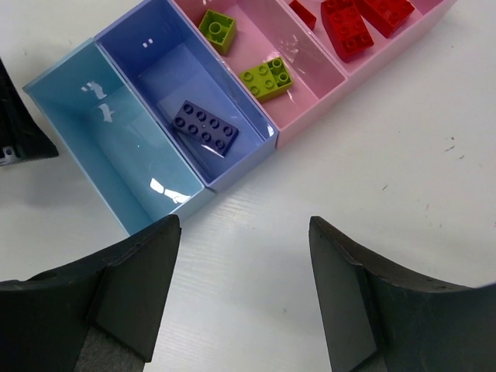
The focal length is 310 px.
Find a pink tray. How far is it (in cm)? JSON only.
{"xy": [271, 31], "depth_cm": 31.2}
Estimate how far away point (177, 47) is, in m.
0.334
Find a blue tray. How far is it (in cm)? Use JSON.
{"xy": [125, 153], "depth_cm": 32.3}
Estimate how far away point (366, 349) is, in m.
0.072
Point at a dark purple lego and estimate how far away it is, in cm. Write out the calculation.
Pixel: (194, 122)
Edges: (178, 112), (231, 143)
Size in the image = √((231 - 178)² + (143 - 112)²) = 61 px
Physical size ≈ 6.5 cm
Distance from the camera = focal length · physical size / size in the image = 310 · 6.5 / 61 = 33.0 cm
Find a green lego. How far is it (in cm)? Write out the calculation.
Pixel: (218, 26)
Edges: (200, 24), (233, 39)
Size in the image = √((233 - 200)² + (39 - 24)²) = 36 px
Physical size ≈ 3.7 cm
Distance from the camera = focal length · physical size / size in the image = 310 · 3.7 / 36 = 31.9 cm
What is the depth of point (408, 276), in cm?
7.7
